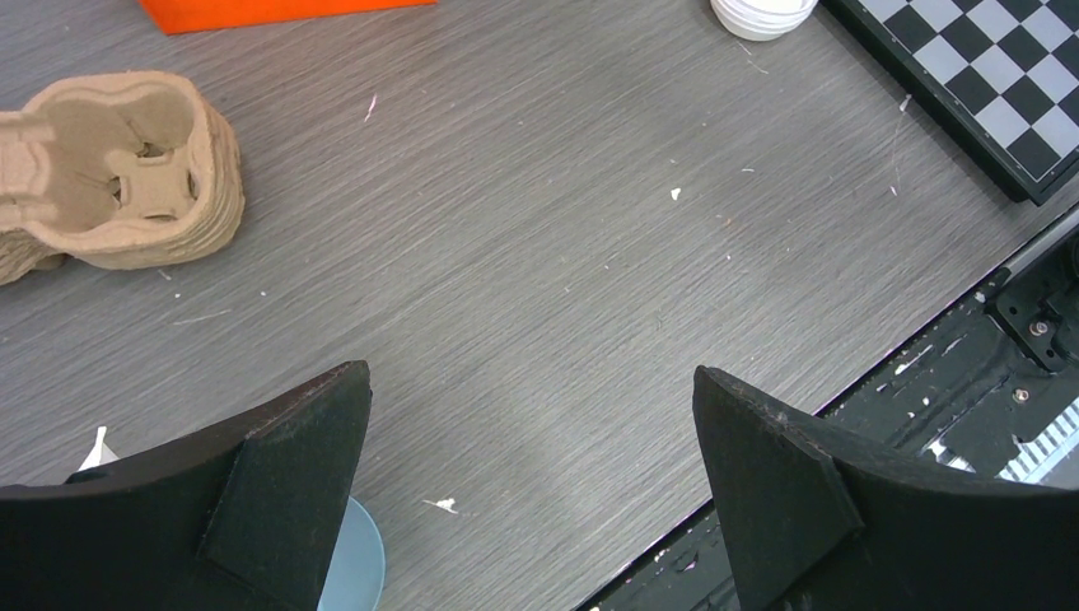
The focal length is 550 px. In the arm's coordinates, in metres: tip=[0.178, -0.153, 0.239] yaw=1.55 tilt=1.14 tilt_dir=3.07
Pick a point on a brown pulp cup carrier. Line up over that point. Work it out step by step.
Brown pulp cup carrier: at (121, 196)
Going straight down, the gripper lands at: (500, 425)
Error right in the image ≈ -0.241 m
Error up in the image ≈ 0.137 m
Image right, in the arm's axes = (cos(yaw), sin(yaw)) = (cos(1.55), sin(1.55)) = (0.021, 1.000)
Image up, in the arm's axes = (-sin(yaw), cos(yaw)) = (-1.000, 0.021)
Move = error right × image right + error up × image up = -0.241 × (0.021, 1.000) + 0.137 × (-1.000, 0.021) = (-0.142, -0.238) m
Target = tip + move = (0.178, -0.153) + (-0.142, -0.238) = (0.036, -0.391) m
Length of the move = √((-0.142)² + (-0.238)²) = 0.277 m
Lined up before moving (within 0.02 m)? 0.277 ≥ 0.02, so no
